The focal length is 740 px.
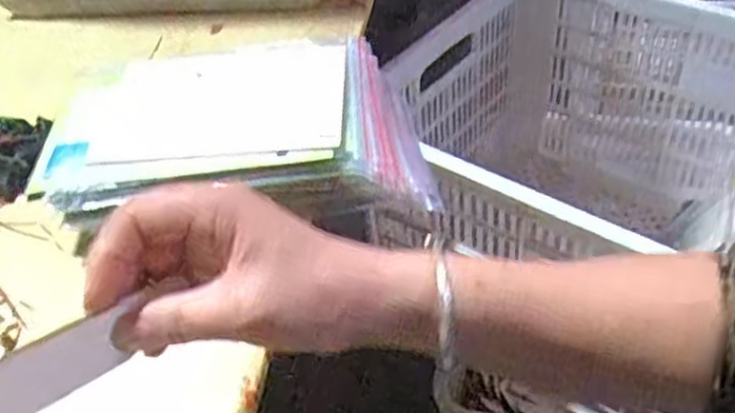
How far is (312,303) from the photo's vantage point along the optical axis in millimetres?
330

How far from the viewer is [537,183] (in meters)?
1.116

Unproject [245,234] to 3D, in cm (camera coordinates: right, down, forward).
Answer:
(-5.4, 1.2, 32.8)

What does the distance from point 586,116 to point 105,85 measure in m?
0.774

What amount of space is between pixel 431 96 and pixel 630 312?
61.9 cm

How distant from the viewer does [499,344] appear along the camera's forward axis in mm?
356

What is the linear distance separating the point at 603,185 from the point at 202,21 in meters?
0.648

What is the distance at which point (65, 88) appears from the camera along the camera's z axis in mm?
636

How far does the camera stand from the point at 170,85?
58.1cm

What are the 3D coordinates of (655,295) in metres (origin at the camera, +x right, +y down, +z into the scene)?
(0.142, 0.044, 0.365)

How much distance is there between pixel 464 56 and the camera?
3.143ft

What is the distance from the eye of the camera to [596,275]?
36.9 centimetres

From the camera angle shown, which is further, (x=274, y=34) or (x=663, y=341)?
(x=274, y=34)

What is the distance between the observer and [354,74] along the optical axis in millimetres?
558

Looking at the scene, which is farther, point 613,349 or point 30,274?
point 30,274

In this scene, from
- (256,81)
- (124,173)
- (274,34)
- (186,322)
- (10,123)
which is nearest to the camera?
(186,322)

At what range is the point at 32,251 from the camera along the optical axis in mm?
531

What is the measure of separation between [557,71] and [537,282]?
0.771m

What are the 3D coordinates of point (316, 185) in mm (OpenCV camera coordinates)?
(-35, -15, 508)

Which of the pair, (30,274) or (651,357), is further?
(30,274)

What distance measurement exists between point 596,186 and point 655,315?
0.775 meters

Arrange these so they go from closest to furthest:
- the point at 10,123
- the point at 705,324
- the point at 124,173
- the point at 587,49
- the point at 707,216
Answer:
the point at 705,324
the point at 124,173
the point at 10,123
the point at 707,216
the point at 587,49

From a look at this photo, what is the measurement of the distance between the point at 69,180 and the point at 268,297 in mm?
256
